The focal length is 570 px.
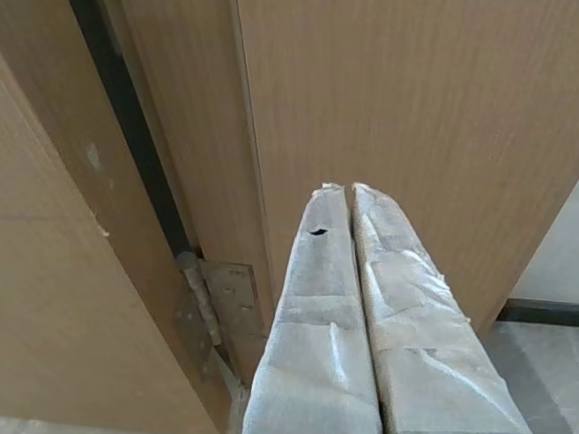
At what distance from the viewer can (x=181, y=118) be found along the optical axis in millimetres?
334

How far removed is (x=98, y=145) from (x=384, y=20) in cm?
15.5

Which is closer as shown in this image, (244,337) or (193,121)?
(193,121)

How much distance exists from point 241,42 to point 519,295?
63.1 centimetres

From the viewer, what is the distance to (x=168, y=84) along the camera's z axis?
1.027 ft

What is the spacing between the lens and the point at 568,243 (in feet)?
2.138

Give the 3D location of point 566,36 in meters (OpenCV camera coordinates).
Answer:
(0.117, -0.076, 0.242)

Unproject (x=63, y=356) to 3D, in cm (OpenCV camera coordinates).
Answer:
(-19.2, 11.9, 48.7)

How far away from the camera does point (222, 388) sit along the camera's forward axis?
2.133 feet

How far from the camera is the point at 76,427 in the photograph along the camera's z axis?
27.93 inches

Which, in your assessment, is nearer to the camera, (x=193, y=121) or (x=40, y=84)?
(x=40, y=84)

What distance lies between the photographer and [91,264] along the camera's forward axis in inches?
13.44

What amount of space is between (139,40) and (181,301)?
23.4 centimetres

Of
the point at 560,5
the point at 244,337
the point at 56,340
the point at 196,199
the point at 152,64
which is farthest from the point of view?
the point at 244,337

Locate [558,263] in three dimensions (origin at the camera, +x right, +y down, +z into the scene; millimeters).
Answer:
(327, 57, 689)

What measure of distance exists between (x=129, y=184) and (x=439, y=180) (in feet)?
0.593

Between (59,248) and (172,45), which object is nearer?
(172,45)

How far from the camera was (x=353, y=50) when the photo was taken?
262 mm

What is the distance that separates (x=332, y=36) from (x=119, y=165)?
141 mm

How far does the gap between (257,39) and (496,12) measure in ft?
0.339

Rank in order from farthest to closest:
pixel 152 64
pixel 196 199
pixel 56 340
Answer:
pixel 56 340
pixel 196 199
pixel 152 64

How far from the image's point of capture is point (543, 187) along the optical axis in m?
0.323

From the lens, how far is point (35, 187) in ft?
0.919
